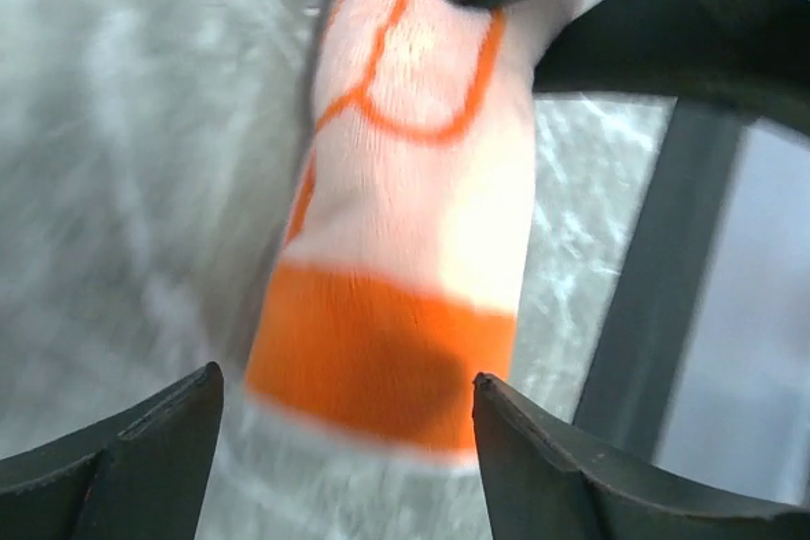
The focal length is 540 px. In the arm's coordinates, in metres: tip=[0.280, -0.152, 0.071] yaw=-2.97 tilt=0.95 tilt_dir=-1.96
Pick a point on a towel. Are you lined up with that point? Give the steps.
Towel: at (393, 291)
Where the gripper would land if it went straight down: (347, 383)
Offset right in the picture ~ 0.012 m
Offset up in the picture ~ 0.025 m
Picture right, in the arm's axes = (cos(yaw), sin(yaw)) = (cos(-2.97), sin(-2.97)) = (-0.985, -0.171)
Picture up, in the arm's axes = (-sin(yaw), cos(yaw)) = (0.171, -0.985)
Move = offset right * picture right + offset up * picture up = 0.012 * (-0.985, -0.171) + 0.025 * (0.171, -0.985) = (-0.008, -0.027) m
New position = tip + move = (0.280, -0.152) + (-0.008, -0.027) = (0.272, -0.179) m
Distance to move = sqrt((-0.008)**2 + (-0.027)**2) = 0.028 m
Lined up (within 0.02 m)? 0.028 >= 0.02, so no
